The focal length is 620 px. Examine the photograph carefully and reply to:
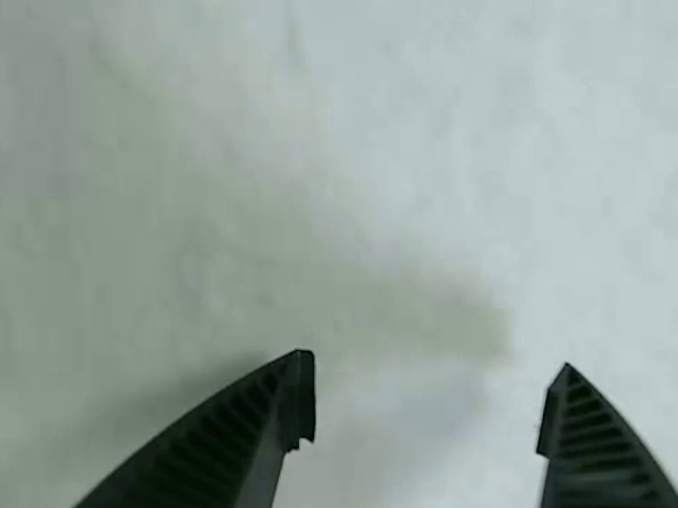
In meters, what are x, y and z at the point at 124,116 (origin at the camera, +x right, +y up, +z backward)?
(-0.044, 0.028, -0.131)

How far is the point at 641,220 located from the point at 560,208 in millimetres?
19

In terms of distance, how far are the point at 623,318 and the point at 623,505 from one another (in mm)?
62

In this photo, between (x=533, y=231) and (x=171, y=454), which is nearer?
(x=171, y=454)

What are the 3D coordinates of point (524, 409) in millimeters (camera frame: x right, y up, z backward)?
(41, -35, -137)

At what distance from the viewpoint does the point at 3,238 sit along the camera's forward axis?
0.128m

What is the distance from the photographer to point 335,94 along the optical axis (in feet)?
0.442

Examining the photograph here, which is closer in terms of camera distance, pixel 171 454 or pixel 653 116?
pixel 171 454

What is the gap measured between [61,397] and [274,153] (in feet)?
0.221

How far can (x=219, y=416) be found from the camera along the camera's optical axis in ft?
0.354

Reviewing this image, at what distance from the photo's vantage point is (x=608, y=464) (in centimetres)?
9.5

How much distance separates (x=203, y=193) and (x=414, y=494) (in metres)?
0.080

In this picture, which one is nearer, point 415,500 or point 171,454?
point 171,454

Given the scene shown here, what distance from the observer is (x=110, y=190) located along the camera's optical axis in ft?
0.428

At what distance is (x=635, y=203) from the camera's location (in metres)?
0.140

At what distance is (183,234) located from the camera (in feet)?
0.431

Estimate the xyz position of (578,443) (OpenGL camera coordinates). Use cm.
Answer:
(3.9, -3.1, -9.9)

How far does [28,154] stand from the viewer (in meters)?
0.129

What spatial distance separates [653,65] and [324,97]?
0.244ft

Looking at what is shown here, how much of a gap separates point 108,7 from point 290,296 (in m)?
0.070

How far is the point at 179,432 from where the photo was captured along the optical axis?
102 millimetres
